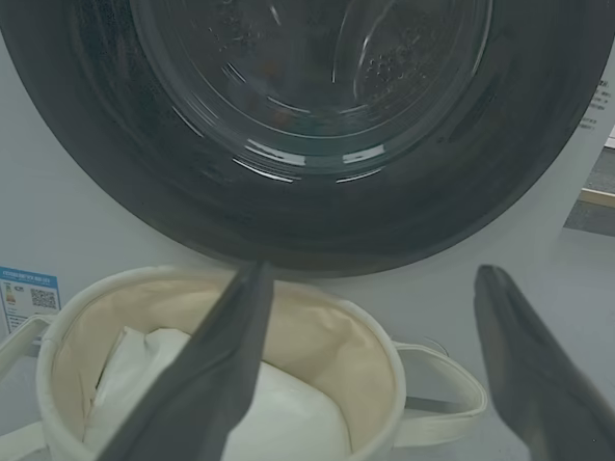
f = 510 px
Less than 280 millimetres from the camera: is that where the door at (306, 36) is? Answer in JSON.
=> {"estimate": false}
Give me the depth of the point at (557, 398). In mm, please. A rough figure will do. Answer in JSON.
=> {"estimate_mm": 68}
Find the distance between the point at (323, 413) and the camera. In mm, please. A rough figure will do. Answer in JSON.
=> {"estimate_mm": 567}
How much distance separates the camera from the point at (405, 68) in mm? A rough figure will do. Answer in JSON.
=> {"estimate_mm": 469}
